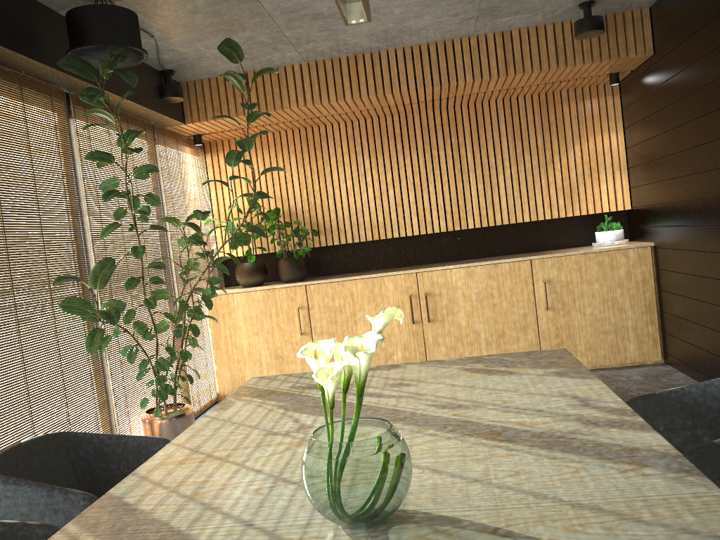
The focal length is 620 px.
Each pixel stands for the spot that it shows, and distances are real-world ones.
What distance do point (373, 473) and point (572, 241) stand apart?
6.38 m

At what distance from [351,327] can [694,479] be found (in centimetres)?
535

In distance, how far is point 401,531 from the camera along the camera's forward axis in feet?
5.10

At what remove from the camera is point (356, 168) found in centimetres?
739

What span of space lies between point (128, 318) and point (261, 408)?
93.6 inches

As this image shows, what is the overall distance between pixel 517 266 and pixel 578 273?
0.64 meters

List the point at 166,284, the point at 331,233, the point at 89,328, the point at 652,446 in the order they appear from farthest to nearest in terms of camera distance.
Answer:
1. the point at 331,233
2. the point at 166,284
3. the point at 89,328
4. the point at 652,446

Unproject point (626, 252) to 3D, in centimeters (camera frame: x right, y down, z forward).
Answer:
(277, -18, 650)

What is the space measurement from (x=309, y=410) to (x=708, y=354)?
417 centimetres

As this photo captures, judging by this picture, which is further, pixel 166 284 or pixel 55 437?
pixel 166 284

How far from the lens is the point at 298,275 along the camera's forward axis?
711 centimetres

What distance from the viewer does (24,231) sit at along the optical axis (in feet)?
13.5

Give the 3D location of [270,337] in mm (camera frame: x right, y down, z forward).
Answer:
(-1009, 764, 7020)

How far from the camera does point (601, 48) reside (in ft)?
19.4

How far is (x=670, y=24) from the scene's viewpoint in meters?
5.42

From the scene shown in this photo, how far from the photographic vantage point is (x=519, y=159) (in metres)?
7.16

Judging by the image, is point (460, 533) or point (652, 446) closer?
point (460, 533)

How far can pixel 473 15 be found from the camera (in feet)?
18.0

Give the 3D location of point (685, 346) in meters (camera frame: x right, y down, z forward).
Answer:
(3.09, 0.73, 5.91)

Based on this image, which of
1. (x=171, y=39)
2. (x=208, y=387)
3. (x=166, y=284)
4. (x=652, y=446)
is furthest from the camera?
(x=208, y=387)

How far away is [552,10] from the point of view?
558 centimetres

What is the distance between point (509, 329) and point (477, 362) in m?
3.46
